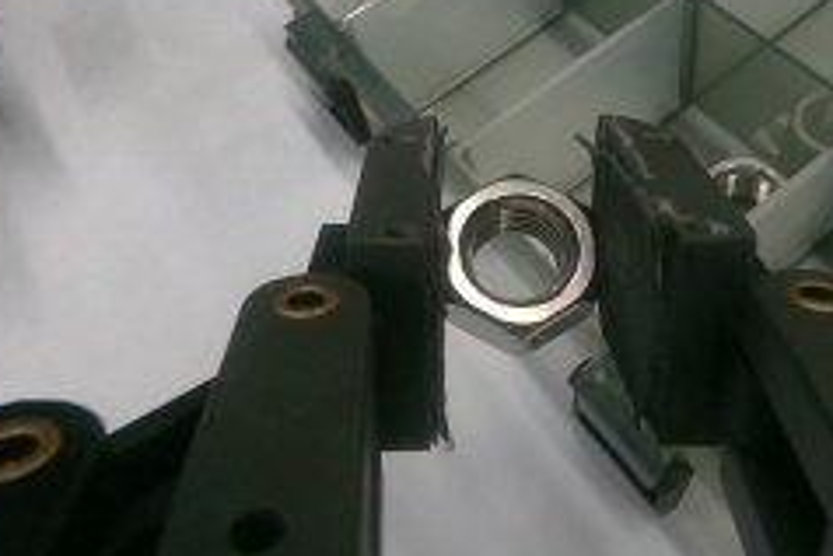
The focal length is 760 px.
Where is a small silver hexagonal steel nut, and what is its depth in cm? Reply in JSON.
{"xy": [519, 208], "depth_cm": 10.5}
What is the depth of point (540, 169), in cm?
17.5
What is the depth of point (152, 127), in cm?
23.4
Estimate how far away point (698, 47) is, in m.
0.174
